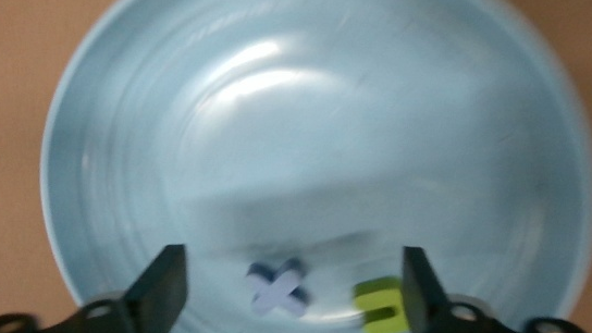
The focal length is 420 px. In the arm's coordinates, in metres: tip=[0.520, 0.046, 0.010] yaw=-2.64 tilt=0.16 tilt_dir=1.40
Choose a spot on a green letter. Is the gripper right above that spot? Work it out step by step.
Green letter: at (380, 307)
Where the gripper would land: (298, 256)
Gap right in the picture ≈ 0.033 m
Gap up in the picture ≈ -0.018 m
Picture right, in the arm's axes = (cos(yaw), sin(yaw)) = (cos(-2.64), sin(-2.64)) = (-0.877, -0.481)
Picture up, in the arm's axes = (-sin(yaw), cos(yaw)) = (0.481, -0.877)
Move = gap right × picture right + gap up × picture up = 0.033 × (-0.877, -0.481) + (-0.018) × (0.481, -0.877) = (-0.038, 0.000) m
Goal = tip + move = (0.520, 0.046) + (-0.038, 0.000) = (0.482, 0.046) m
Distance to move = √((-0.038)² + 0.000²) = 0.038 m
Lined up (within 0.02 m)? 0.038 ≥ 0.02, so no
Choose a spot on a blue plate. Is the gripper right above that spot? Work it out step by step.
Blue plate: at (317, 68)
Where the gripper would land: (298, 256)
Gap right in the picture ≈ 0.009 m
Gap up in the picture ≈ 0.079 m
Picture right, in the arm's axes = (cos(yaw), sin(yaw)) = (cos(-2.64), sin(-2.64)) = (-0.877, -0.481)
Picture up, in the arm's axes = (-sin(yaw), cos(yaw)) = (0.481, -0.877)
Move = gap right × picture right + gap up × picture up = 0.009 × (-0.877, -0.481) + 0.079 × (0.481, -0.877) = (0.030, -0.074) m
Goal = tip + move = (0.520, 0.046) + (0.030, -0.074) = (0.550, -0.028) m
Distance to move = √(0.030² + (-0.074)²) = 0.080 m
Lined up (within 0.02 m)? 0.080 ≥ 0.02, so no
